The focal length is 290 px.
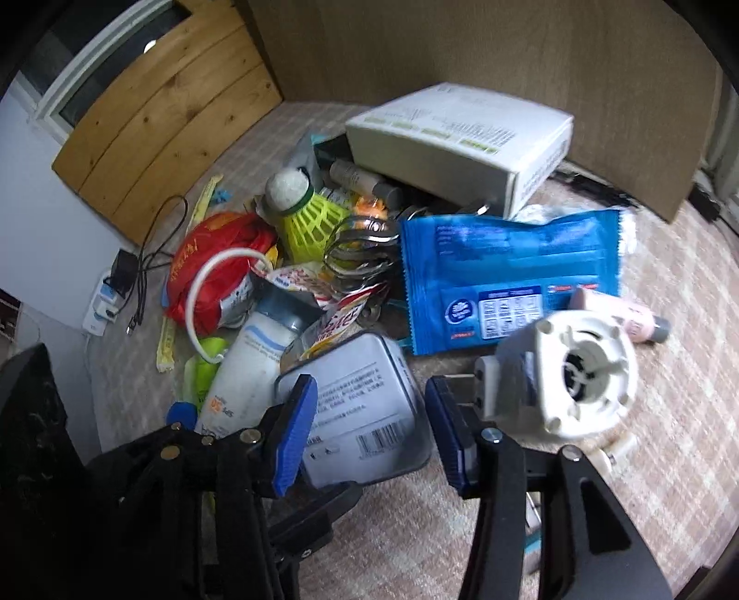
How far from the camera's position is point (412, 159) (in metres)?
0.142

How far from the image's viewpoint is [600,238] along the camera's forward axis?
0.106 metres

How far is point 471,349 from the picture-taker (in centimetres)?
14.2

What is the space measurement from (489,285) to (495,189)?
46 mm

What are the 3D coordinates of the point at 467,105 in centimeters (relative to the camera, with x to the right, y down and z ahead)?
(6.6, -13.7, 14.8)

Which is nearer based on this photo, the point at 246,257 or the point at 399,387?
the point at 399,387

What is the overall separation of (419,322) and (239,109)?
18.16 inches

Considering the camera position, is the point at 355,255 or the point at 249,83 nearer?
the point at 355,255

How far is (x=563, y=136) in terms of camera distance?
5.08 inches

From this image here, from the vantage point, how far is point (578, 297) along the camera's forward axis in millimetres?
111

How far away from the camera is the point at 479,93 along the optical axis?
16.2 centimetres

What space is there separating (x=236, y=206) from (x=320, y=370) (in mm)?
247

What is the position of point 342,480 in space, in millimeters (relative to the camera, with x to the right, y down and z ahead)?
(-13, 79, 114)

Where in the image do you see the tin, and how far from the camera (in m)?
(365, 411), 0.111 m

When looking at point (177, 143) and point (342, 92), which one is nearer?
point (342, 92)

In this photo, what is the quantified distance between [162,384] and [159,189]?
0.324 metres

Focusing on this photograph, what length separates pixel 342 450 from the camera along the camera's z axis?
0.370 feet

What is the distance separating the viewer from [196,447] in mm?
71
